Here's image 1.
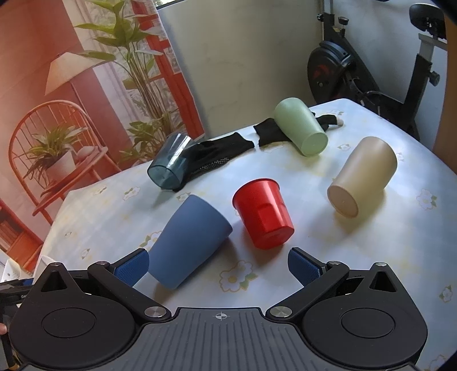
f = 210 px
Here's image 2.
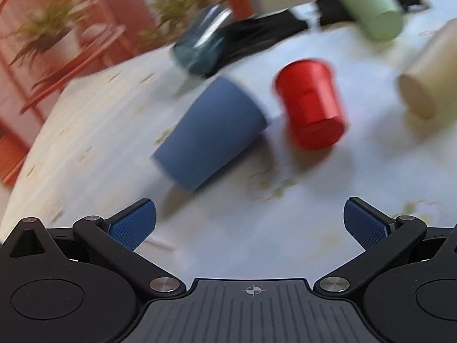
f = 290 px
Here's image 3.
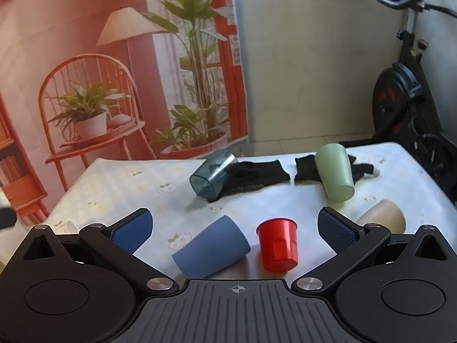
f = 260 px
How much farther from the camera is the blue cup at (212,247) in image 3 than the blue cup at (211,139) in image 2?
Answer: 8.5 centimetres.
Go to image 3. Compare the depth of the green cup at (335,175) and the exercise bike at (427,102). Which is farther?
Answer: The exercise bike.
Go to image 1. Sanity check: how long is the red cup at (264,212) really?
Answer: 8.4 centimetres.
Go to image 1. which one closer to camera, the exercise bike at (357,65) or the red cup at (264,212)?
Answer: The red cup.
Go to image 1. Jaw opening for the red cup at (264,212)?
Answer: 5.2 centimetres.
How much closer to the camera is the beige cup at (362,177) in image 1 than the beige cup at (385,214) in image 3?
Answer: 11.5 centimetres.
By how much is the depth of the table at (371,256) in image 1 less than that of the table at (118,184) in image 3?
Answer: 38.5 centimetres.
